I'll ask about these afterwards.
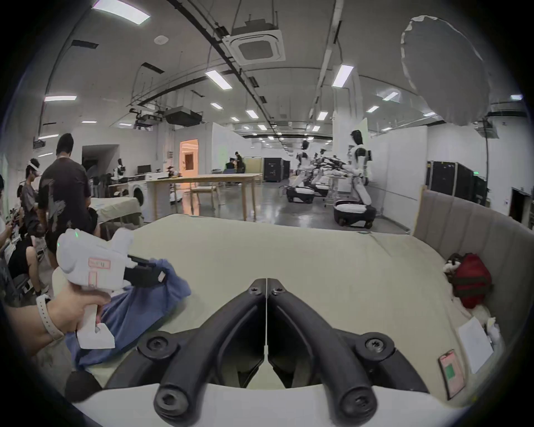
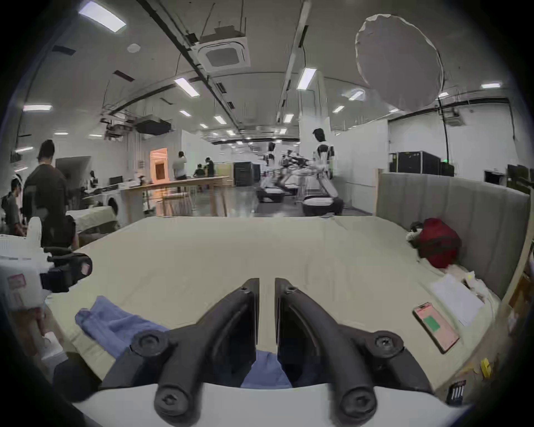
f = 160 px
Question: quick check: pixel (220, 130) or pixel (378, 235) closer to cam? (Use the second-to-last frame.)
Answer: Pixel (378, 235)

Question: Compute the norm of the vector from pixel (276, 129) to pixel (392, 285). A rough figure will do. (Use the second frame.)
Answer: 8.9 metres

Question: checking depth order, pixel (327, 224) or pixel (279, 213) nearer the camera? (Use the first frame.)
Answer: Pixel (327, 224)

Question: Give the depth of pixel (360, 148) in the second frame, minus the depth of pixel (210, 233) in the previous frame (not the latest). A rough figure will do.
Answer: 1.7 metres

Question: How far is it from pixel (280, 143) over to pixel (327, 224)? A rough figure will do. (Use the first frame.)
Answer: 6.5 metres

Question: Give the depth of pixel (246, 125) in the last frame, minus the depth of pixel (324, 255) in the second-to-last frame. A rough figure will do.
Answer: 7.2 metres

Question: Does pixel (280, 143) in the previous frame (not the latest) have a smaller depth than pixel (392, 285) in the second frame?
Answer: No

